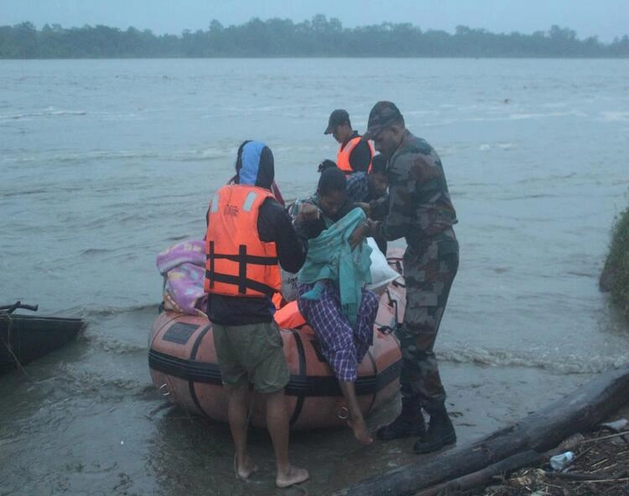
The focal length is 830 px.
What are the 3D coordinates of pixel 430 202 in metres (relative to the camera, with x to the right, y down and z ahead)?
(0.69, -0.27, 4.91)

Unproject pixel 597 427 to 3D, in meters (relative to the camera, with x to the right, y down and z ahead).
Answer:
(1.74, 1.10, 5.09)

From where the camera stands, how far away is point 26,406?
21.0ft

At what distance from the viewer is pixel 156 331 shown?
230 inches

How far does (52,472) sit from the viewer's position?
5.32m

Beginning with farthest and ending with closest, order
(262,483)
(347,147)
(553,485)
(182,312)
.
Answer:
(347,147) > (182,312) > (262,483) > (553,485)

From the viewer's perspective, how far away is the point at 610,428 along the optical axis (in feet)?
16.4

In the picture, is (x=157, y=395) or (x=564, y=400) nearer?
(x=564, y=400)

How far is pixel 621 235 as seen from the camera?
30.3ft

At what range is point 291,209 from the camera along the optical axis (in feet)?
18.4

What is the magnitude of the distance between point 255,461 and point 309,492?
526 mm

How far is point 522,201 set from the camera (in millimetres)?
16109

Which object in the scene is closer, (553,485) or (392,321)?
(553,485)

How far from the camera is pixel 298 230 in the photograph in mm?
5086

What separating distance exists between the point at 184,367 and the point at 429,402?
63.0 inches

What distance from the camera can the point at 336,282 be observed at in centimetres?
522

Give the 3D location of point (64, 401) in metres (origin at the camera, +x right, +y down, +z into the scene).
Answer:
(-1.97, 1.21, 6.51)

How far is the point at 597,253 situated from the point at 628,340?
413 cm

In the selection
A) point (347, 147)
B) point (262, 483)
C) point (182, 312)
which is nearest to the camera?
point (262, 483)

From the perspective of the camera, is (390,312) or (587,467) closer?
(587,467)

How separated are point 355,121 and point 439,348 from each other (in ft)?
73.2

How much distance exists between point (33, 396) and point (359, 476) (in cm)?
292

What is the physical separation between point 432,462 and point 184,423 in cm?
213
